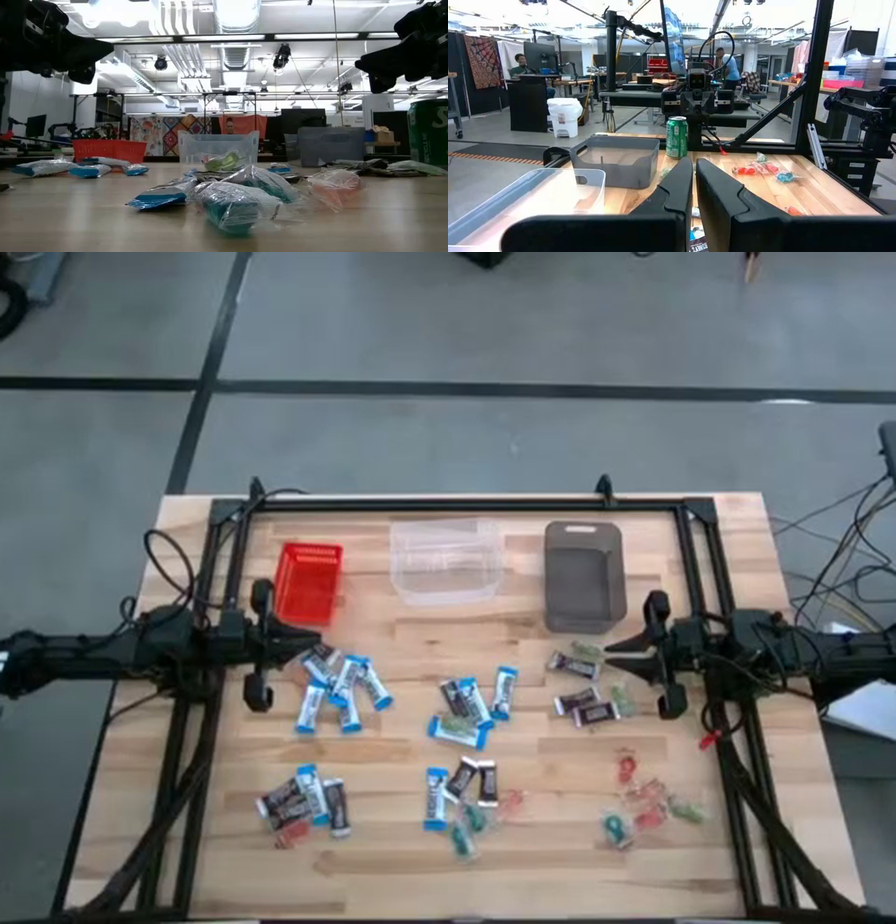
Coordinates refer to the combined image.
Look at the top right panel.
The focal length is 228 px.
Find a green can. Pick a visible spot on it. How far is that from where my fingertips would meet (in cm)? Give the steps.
Where the fingertips would meet: pixel (695, 167), depth ≈ 11.0 cm
Green can: pixel (677, 136), depth ≈ 66.6 cm
Forward = object depth − fingertip depth = 66.6 − 11.0 = 55.6 cm
Right of the fingertips ≈ -0.1 cm
Down from the fingertips ≈ 0.6 cm
Straight-line distance = √(forward² + right² + down²) = √(55.6² + (-0.1)² + 0.6²) = 55.6 cm
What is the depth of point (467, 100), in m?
4.264
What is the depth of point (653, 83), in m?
1.417
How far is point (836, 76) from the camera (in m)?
2.004
